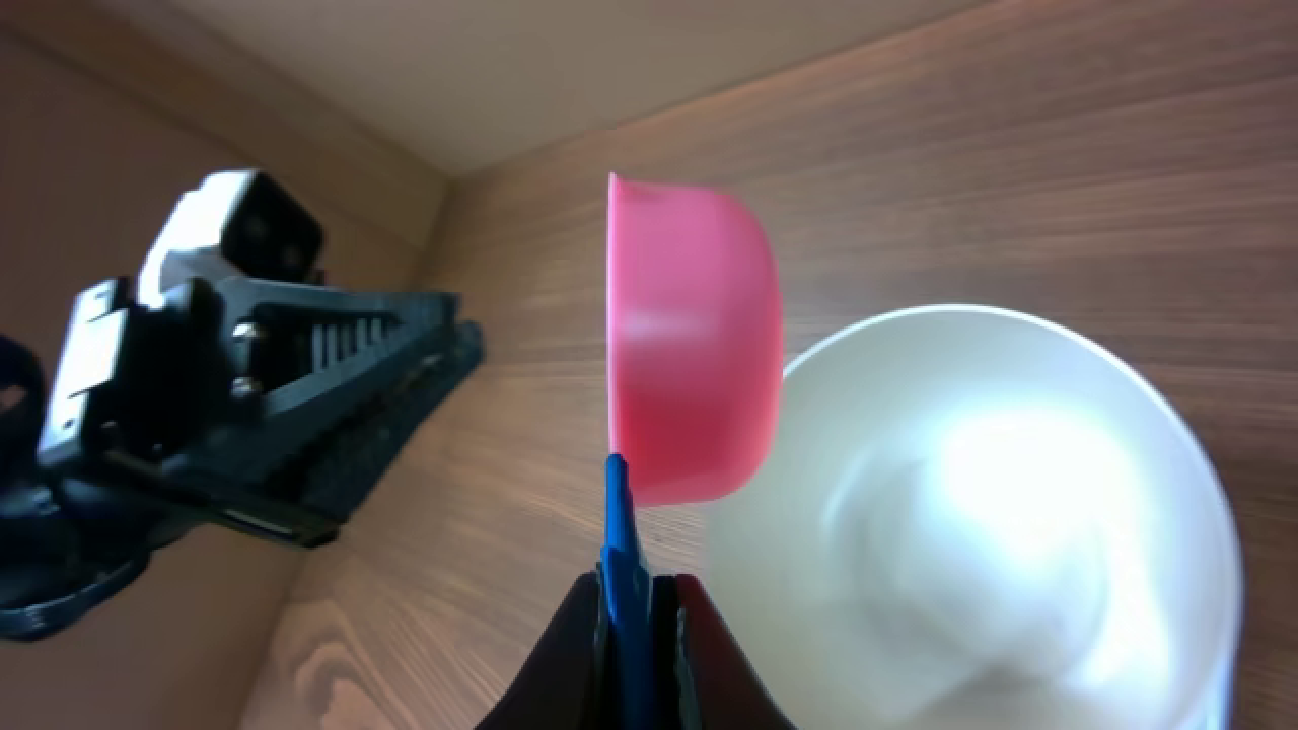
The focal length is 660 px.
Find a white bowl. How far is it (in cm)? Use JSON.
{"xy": [976, 576], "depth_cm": 25.6}
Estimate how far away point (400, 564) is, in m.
0.644
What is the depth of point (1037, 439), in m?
0.248
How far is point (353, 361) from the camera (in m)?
0.194
